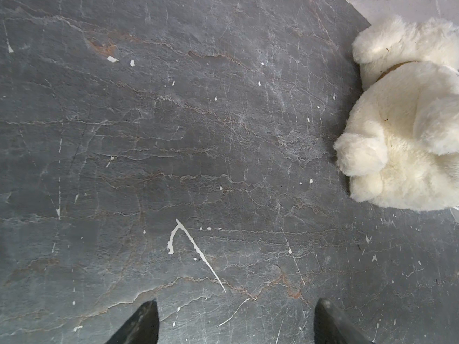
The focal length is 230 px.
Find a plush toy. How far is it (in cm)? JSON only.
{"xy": [418, 159], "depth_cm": 24.6}
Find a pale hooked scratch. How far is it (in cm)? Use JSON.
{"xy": [178, 225], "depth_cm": 18.4}
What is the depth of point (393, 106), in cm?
25.3
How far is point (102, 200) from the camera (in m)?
0.162
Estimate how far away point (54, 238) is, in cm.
14.6
